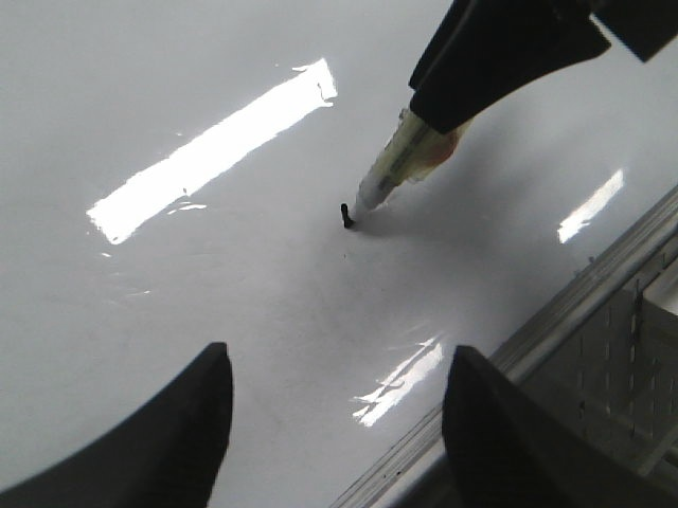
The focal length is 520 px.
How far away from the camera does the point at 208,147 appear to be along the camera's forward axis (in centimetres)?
27.5

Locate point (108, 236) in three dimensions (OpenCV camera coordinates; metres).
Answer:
(-0.110, 0.002, 0.251)

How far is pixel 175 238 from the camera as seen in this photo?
257 mm

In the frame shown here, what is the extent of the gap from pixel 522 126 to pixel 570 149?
3.3 cm

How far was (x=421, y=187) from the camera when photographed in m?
0.29

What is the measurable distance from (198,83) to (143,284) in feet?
0.37

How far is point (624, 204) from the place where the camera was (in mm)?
316

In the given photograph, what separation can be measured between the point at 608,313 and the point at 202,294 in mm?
227

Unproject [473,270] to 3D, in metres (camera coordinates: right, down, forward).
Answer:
(0.072, 0.020, 0.284)

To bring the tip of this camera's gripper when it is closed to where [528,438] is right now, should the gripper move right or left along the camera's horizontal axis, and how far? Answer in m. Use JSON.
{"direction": "right", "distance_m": 0.028}

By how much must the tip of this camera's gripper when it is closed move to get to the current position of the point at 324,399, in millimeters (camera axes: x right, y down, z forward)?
(-7, 46, 131)

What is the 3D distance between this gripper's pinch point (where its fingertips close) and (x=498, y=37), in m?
0.14

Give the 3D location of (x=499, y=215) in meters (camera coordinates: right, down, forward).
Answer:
(0.091, -0.010, 0.298)

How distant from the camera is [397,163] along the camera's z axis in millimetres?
241

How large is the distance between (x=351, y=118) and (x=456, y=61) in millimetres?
107

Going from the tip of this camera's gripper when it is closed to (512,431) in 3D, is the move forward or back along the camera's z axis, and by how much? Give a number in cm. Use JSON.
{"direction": "back", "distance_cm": 3.6}

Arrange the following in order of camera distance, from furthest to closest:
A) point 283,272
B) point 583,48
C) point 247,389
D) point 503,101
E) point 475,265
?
1. point 503,101
2. point 475,265
3. point 283,272
4. point 247,389
5. point 583,48

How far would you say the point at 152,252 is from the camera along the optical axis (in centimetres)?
25.3

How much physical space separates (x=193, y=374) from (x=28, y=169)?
0.687 ft

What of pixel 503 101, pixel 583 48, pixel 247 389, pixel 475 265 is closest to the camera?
pixel 583 48

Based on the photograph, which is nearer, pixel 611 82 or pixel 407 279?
pixel 407 279

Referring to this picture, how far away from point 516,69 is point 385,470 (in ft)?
0.60

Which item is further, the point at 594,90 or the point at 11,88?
the point at 594,90

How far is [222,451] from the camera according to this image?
10.8 centimetres

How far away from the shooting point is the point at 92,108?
0.881 ft

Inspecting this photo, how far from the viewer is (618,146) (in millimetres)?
331
